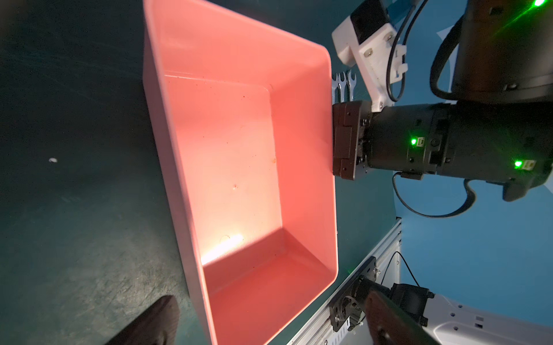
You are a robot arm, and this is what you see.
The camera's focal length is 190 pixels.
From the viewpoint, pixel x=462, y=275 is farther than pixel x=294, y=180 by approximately 29.5 cm.
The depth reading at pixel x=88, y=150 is 14.2 cm.
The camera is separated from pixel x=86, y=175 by 14.3 cm.
